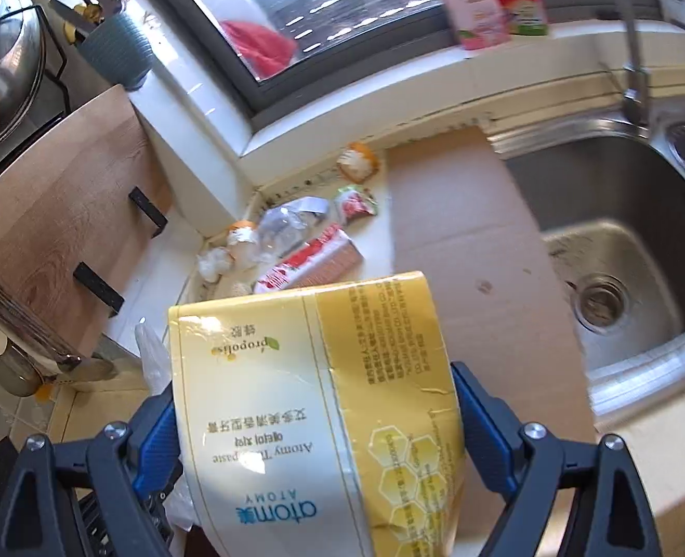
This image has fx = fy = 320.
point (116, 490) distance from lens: 5 cm
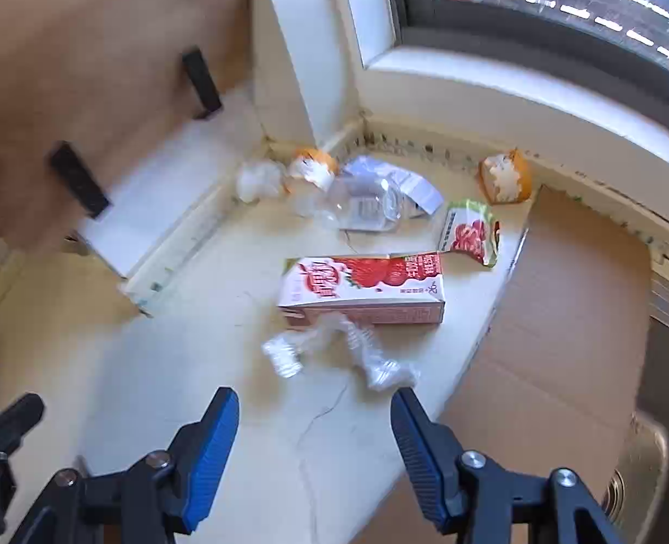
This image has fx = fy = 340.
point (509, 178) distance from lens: 30 cm
